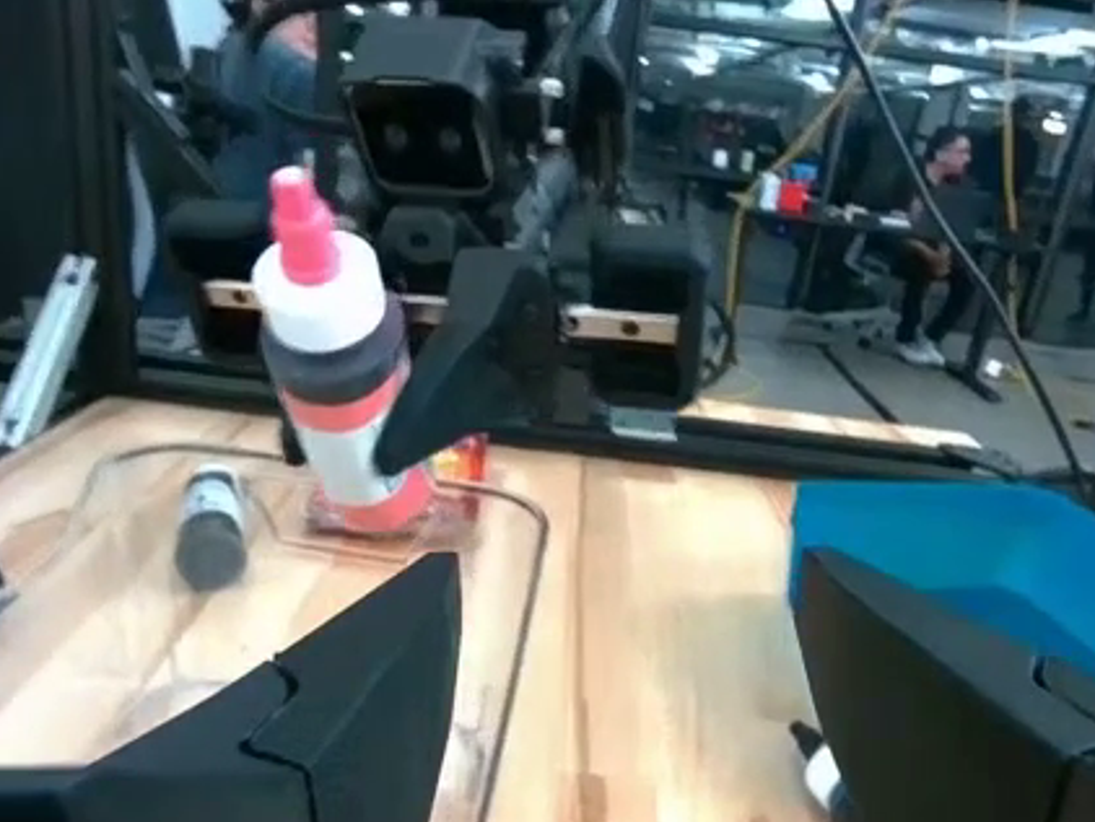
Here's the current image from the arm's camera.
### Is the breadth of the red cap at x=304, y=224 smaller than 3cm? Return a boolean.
true

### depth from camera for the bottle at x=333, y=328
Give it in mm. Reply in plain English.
The estimated depth of the bottle at x=333, y=328 from the camera is 190mm.

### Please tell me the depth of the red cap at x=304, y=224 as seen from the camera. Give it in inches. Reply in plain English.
The range from the camera to the red cap at x=304, y=224 is 7.0in.

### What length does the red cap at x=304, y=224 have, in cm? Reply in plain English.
The estimate for the length of the red cap at x=304, y=224 is 2.5cm.

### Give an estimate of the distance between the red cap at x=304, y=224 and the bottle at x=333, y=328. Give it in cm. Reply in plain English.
The vector from the red cap at x=304, y=224 to the bottle at x=333, y=328 has a length of 2.4cm.

